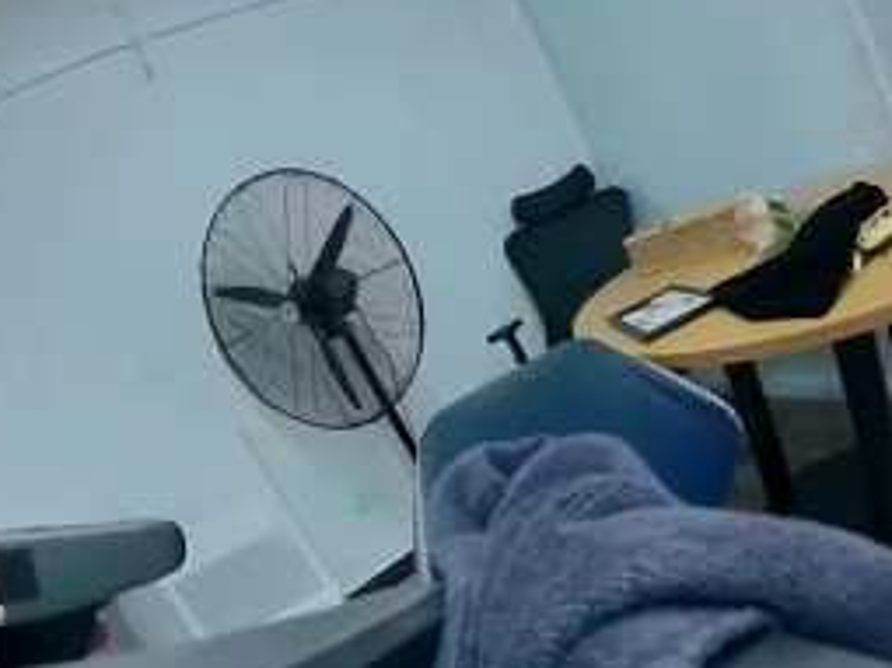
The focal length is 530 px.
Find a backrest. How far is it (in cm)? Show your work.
Location: (568, 243)
Opposite edges: (517, 279), (631, 225)
Size in the image = √((631 − 517)² + (279 − 225)²) = 126 px
True size ≈ 47.1 cm
Depth = focal length × true size / size in the image = 530 × 47.1 / 126 = 198.1 cm
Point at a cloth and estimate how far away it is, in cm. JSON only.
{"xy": [795, 281], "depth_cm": 65.2}
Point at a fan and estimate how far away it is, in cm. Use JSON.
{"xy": [306, 274], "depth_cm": 140.3}
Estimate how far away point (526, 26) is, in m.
1.898
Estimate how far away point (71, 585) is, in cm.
14.5
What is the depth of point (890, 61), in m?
1.036
